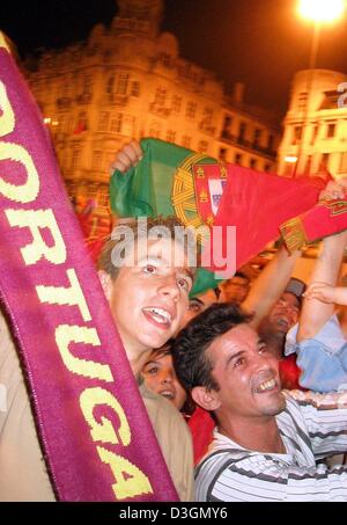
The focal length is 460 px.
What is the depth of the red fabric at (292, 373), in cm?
166.3
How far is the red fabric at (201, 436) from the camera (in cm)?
137.0
